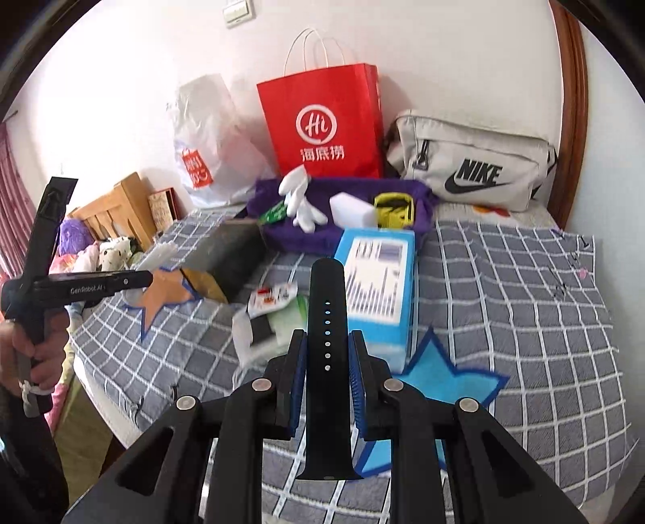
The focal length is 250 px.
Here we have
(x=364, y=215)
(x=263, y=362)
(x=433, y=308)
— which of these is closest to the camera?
(x=263, y=362)

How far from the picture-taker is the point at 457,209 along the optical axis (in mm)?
422

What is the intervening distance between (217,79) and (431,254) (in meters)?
0.538

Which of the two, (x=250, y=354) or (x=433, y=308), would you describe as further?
(x=433, y=308)

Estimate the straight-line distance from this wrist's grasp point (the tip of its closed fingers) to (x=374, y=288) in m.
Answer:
0.115

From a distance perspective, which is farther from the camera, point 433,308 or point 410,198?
point 410,198

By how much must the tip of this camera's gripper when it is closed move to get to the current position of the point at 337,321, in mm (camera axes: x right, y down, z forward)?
(4, -13, -5)

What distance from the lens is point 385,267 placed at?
251mm

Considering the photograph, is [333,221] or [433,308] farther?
[333,221]

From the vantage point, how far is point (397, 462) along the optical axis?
0.046 m

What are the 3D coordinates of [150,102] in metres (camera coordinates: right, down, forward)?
(-0.622, -0.606, 0.546)

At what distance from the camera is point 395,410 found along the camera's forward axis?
2.65 inches

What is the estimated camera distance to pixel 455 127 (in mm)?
358

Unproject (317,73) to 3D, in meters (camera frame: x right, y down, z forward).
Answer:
(-0.019, -0.377, 0.352)

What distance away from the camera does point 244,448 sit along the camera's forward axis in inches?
1.90

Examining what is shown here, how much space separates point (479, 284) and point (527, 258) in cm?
13.2

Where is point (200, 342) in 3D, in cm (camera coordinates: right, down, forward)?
(-16.5, 8.7, 28.3)

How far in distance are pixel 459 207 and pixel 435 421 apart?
0.465 m

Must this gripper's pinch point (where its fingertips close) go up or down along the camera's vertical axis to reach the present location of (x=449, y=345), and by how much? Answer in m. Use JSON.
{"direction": "down", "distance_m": 0.038}

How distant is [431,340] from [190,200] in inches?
36.76

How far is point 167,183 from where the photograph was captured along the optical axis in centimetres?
79.0

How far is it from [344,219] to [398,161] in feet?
0.665

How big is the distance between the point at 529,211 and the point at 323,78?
19.62 inches

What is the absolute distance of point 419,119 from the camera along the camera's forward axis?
0.379m

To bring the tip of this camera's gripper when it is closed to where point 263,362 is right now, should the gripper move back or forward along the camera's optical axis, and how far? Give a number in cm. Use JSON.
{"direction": "forward", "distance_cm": 10.3}

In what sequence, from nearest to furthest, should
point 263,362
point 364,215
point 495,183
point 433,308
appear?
point 263,362
point 433,308
point 364,215
point 495,183

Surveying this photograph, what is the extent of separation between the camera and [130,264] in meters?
0.945
